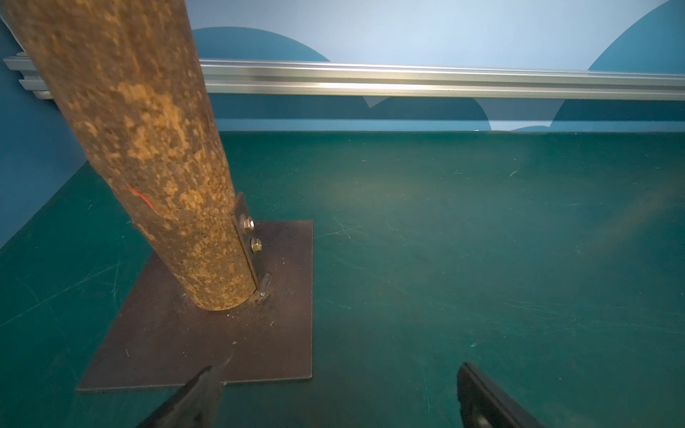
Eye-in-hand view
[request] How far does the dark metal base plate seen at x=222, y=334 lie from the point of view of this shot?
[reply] 16.3 cm
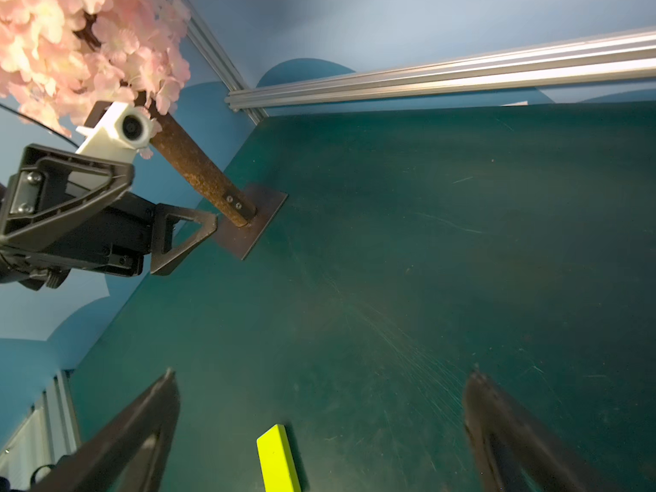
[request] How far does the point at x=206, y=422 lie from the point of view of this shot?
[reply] 38.0 cm
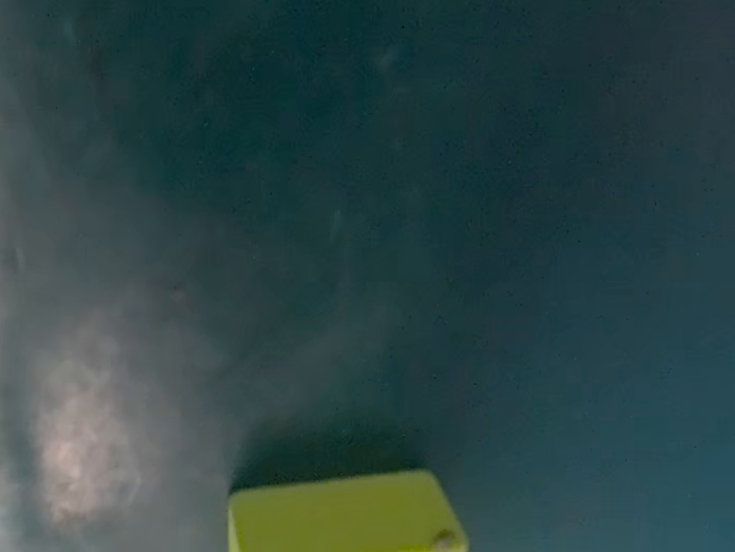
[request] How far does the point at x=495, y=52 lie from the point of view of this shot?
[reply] 8.0 cm
